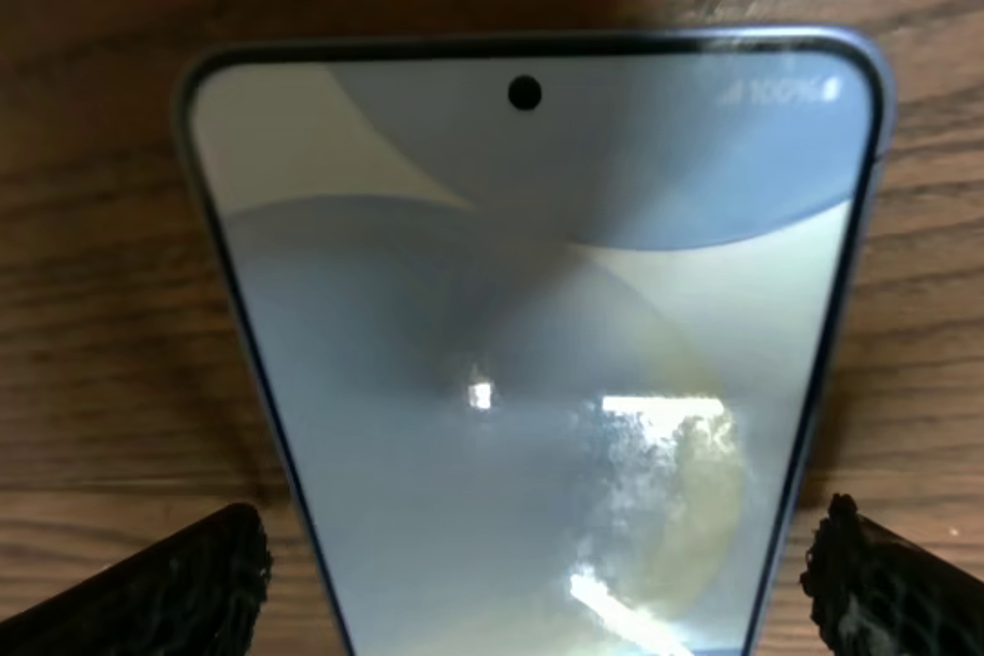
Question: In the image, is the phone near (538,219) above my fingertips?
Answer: yes

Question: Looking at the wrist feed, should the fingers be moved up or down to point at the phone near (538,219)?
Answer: up

